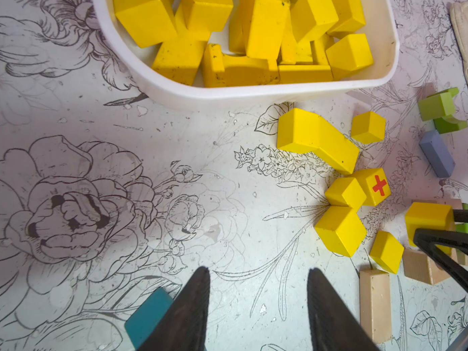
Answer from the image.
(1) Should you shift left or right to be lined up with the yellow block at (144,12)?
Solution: Left for the yellow block at (144,12).
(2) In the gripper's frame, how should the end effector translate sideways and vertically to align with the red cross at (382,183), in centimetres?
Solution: The in-plane displacement from the gripper axis to the red cross at (382,183) amounts to 12.7 centimetres right and 4.5 centimetres down.
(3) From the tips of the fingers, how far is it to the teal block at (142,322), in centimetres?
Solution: The fingertips are 10.7 centimetres from the teal block at (142,322).
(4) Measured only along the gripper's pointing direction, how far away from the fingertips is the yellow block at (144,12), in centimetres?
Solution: Close to 10.5 centimetres.
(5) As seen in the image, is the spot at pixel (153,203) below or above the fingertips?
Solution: In the image, the spot at pixel (153,203) is above the fingertips.
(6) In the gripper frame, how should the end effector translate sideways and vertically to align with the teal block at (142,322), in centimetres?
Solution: In the gripper's frame, pointing the fingers straight at the teal block at (142,322) calls for a shift of 7.7 centimetres left and 7.1 centimetres down.
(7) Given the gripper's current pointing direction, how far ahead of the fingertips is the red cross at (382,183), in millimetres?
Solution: Estimated 134 millimetres.
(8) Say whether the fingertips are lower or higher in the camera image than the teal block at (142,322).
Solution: The fingertips are higher in the camera image.
